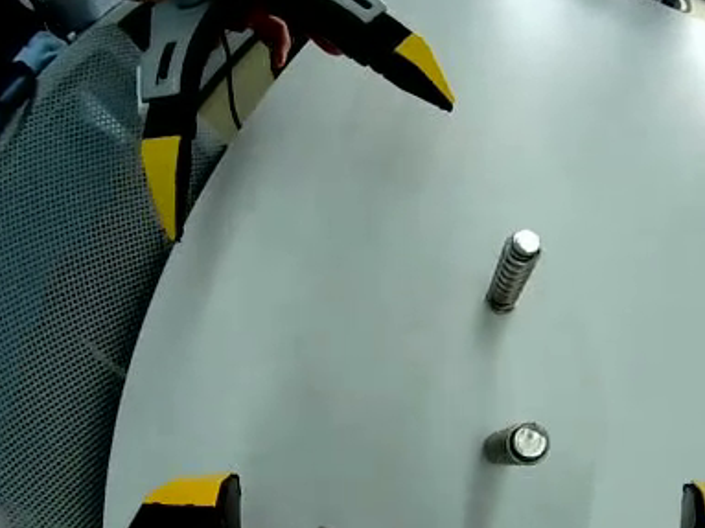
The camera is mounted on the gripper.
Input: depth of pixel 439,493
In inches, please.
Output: 6.1 inches
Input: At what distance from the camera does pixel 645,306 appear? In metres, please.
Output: 0.180 metres
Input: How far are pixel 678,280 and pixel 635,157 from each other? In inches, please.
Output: 4.4 inches
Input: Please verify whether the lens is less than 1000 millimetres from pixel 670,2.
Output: yes
